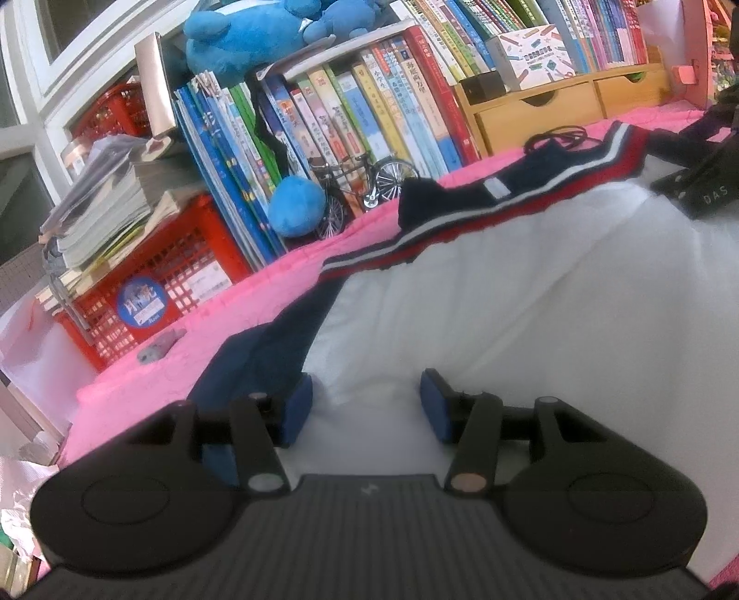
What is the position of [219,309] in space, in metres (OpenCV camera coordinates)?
(-0.193, 0.012, 0.419)

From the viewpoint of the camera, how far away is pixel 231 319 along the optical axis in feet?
1.224

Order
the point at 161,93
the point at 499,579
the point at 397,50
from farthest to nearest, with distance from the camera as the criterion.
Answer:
1. the point at 397,50
2. the point at 161,93
3. the point at 499,579

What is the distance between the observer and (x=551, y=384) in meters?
0.119

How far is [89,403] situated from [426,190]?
0.538 m

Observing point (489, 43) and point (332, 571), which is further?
point (489, 43)

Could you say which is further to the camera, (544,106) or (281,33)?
(544,106)

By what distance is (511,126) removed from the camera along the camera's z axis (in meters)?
0.411

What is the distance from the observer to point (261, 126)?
392mm

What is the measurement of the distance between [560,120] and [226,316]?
1.767 ft

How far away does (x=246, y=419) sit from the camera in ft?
0.276

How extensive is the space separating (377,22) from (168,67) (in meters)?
0.294

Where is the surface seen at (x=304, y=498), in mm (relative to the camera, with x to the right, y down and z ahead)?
(-12, 37, 56)

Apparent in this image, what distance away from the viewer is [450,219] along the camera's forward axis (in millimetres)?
240

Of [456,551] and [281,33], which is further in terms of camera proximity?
[281,33]

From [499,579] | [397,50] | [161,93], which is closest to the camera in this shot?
[499,579]

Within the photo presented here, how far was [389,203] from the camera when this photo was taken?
1.418 ft

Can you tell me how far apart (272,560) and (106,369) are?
22.85 inches

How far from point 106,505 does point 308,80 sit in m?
0.483

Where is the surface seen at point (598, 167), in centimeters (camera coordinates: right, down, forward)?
(18.5, -10.7, 21.8)

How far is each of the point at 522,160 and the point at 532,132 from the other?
20.1 centimetres

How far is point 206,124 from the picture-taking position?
0.363 meters

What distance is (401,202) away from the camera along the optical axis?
11.24 inches
